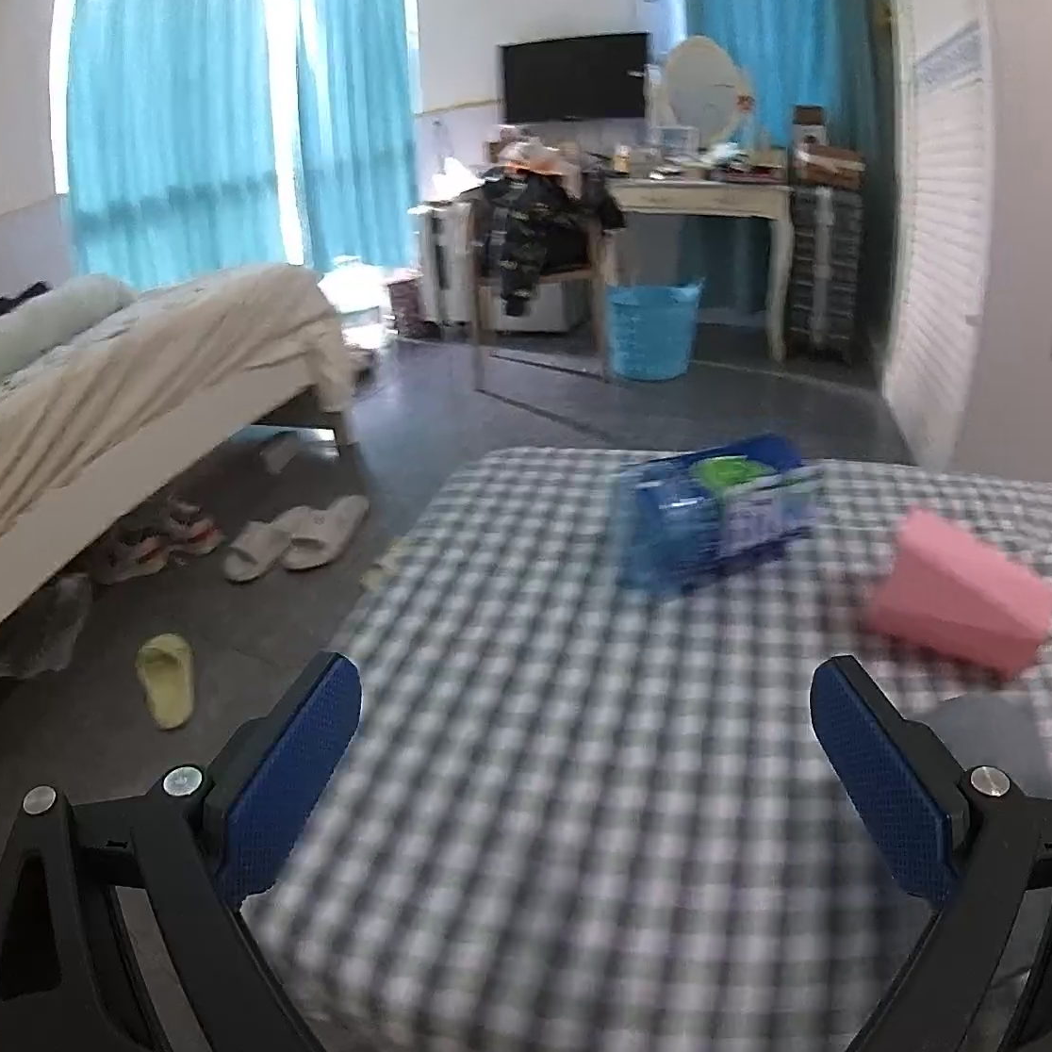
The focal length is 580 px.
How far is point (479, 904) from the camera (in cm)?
17.1
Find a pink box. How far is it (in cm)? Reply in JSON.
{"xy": [964, 599], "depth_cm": 23.0}
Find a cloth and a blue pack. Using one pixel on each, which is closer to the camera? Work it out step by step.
Cloth: pixel (559, 797), depth ≈ 21.3 cm
Blue pack: pixel (719, 514), depth ≈ 28.9 cm
Comparison: 21.3 < 28.9
Closer: cloth
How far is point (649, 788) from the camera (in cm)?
21.4
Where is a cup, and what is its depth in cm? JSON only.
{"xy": [988, 726], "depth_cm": 15.6}
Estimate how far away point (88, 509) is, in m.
0.856
